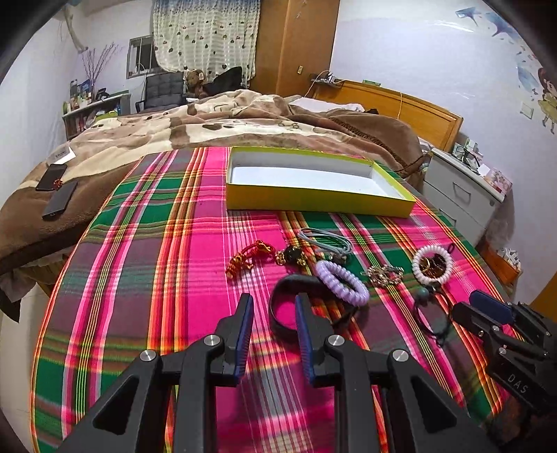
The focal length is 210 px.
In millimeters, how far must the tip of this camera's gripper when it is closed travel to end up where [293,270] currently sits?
63

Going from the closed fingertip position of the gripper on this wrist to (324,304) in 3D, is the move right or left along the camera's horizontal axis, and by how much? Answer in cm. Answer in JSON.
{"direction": "right", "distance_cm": 3.9}

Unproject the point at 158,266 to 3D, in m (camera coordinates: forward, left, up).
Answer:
(0.170, 0.105, -0.020)

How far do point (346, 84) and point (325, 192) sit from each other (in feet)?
6.13

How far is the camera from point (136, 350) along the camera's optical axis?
0.368ft

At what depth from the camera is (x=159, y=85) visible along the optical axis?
1.60 m

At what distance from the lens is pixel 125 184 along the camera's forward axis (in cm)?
27.2

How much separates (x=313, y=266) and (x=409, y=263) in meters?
0.12

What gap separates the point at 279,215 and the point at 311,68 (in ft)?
7.10

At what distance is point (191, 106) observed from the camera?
101.6 cm

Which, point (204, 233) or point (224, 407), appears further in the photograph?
point (204, 233)

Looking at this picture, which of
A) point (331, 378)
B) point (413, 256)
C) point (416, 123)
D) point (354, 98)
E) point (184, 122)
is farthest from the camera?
point (354, 98)

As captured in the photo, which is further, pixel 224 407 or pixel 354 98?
pixel 354 98

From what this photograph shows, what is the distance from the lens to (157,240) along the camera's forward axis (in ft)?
0.64

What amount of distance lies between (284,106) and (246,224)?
4.295 ft

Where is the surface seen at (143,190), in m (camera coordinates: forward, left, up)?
(0.265, 0.196, 0.079)

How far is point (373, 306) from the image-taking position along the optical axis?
0.553ft

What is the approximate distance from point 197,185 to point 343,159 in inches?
10.65

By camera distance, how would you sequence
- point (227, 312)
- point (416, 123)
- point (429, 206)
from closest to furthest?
point (227, 312)
point (429, 206)
point (416, 123)

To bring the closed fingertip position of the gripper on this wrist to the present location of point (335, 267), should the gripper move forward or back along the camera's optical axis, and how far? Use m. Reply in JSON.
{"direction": "forward", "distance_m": 0.052}

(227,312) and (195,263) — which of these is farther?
(195,263)

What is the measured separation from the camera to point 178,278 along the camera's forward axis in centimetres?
16.5

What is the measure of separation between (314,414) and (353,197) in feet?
0.79

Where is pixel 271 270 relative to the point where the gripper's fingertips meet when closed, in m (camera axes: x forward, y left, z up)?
(0.057, 0.004, 0.011)

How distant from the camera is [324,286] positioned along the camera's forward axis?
0.538 ft

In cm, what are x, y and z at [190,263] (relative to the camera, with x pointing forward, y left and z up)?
(18.0, 7.6, -1.8)

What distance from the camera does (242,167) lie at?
34.6 cm
